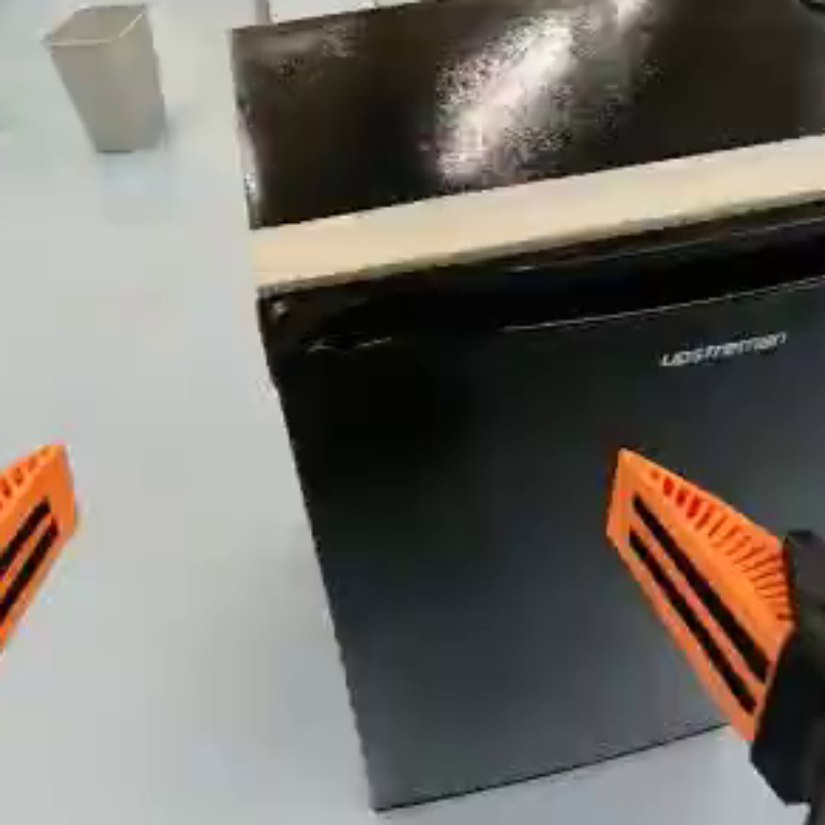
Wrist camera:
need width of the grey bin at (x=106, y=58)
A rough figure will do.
28 centimeters
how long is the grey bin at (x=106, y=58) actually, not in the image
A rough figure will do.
45 centimeters
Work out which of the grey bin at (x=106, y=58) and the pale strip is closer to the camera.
the pale strip
